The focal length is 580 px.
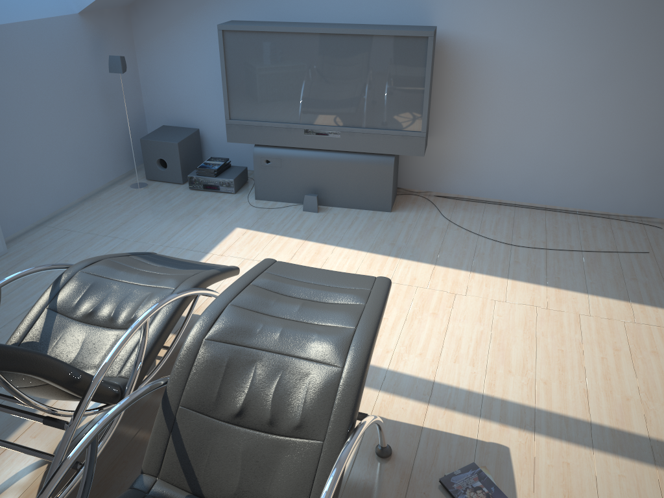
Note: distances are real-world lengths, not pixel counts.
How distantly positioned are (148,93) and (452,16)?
2.97 meters

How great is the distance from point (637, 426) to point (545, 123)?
2.67 meters

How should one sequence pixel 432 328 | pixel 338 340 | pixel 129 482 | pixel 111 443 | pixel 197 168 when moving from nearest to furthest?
pixel 338 340 < pixel 129 482 < pixel 111 443 < pixel 432 328 < pixel 197 168

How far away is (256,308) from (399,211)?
2.75 metres

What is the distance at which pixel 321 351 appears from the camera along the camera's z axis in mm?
2106

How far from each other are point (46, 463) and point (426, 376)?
6.00ft

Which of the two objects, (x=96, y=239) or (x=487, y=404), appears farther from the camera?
(x=96, y=239)

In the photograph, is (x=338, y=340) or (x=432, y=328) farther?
(x=432, y=328)

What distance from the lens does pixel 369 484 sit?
2.41m

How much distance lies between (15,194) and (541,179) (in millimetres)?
4183

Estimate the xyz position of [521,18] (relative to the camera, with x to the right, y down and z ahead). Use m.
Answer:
(1.42, -1.74, 4.34)

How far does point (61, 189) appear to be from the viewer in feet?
15.8

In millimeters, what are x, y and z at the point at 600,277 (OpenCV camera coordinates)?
(1826, 192, 3915)

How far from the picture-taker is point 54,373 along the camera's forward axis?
6.40 feet

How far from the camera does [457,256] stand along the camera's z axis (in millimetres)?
4174

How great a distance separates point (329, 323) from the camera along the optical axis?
224 centimetres

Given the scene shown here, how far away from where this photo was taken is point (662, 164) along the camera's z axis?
14.7 ft

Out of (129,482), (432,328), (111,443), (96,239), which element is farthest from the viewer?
(96,239)

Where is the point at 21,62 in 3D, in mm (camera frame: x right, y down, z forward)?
(-2291, -1373, 4236)

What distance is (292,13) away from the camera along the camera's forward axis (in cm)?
484

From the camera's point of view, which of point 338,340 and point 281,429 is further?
point 338,340

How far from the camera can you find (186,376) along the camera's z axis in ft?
6.93

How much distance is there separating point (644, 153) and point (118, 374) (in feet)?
13.5
